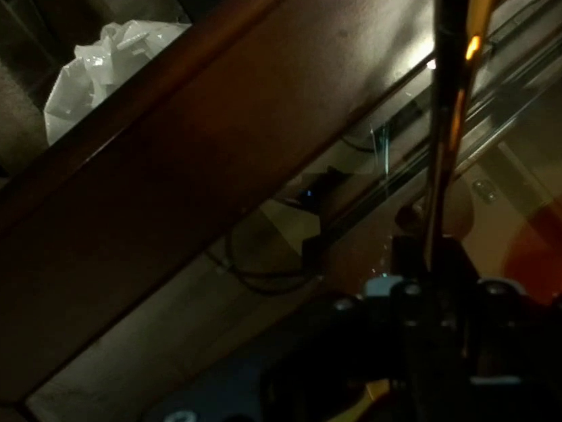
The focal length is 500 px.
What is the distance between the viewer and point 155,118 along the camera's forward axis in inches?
9.59

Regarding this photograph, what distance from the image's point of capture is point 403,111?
30.6 centimetres

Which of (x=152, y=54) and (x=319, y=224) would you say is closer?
(x=319, y=224)

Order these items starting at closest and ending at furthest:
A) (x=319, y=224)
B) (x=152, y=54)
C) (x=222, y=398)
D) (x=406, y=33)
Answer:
(x=222, y=398), (x=406, y=33), (x=319, y=224), (x=152, y=54)

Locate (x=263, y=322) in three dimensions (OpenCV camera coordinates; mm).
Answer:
(-11, 74, 331)

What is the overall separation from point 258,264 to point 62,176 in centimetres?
12.8

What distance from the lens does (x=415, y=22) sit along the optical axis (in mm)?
226

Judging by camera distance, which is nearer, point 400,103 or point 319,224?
point 400,103

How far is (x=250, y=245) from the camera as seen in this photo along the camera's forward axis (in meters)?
0.325

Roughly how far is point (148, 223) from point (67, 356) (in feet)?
0.252

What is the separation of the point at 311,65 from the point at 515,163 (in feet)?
0.515

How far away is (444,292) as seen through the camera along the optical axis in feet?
0.476

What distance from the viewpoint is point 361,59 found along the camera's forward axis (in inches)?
9.08

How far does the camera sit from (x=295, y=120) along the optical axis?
236 millimetres

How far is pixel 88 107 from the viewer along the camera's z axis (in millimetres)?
699

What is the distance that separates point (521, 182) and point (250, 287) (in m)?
0.189

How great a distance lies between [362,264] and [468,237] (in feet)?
0.234

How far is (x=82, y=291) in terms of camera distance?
253 millimetres

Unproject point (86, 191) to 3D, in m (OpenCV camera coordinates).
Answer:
(-0.092, -0.009, 0.249)

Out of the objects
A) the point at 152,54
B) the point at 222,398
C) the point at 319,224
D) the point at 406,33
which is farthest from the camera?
the point at 152,54

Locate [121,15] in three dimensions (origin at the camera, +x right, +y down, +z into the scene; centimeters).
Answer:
(-30.4, -37.7, 100.2)

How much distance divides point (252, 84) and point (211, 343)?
0.584 feet
